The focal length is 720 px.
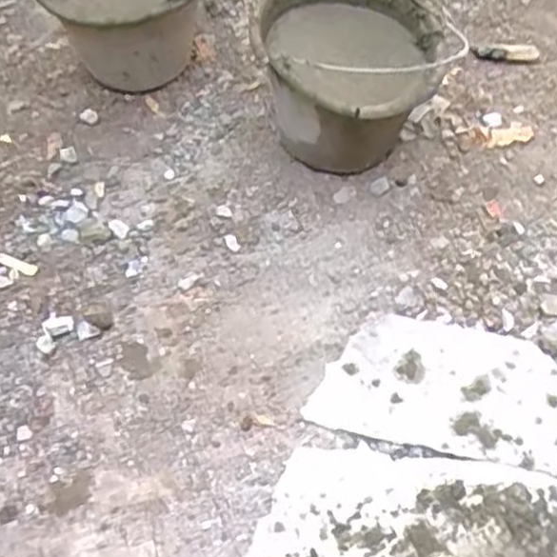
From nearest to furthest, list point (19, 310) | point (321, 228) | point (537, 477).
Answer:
point (537, 477) < point (19, 310) < point (321, 228)

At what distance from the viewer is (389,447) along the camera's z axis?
37.18 inches

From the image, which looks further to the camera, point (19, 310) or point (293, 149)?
point (293, 149)

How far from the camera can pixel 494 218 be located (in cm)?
117.6

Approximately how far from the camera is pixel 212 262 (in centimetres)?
113.5

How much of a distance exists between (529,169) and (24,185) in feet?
2.784

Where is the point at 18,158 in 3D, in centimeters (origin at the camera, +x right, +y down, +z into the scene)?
(-44.4, -20.5, 122.9)

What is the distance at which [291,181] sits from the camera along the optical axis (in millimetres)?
1217

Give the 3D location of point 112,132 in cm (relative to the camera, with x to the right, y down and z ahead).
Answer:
(-29.7, -26.1, 128.8)

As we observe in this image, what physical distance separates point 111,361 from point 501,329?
1.817 feet

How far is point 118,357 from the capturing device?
103.0cm

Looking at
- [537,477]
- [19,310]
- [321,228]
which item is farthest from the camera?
[321,228]

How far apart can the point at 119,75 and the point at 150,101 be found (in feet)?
0.284

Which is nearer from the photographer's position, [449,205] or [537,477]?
[537,477]

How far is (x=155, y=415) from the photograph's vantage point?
0.986 metres

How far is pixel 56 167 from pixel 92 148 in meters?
0.073

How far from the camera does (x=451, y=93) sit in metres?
1.316

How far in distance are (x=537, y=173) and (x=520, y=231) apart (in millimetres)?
136

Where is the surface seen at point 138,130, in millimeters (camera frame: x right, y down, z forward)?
(-254, -268, 1304)

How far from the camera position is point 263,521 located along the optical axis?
0.903 meters

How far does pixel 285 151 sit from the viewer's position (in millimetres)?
1225

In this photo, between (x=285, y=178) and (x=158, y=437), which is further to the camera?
(x=285, y=178)

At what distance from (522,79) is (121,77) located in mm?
752
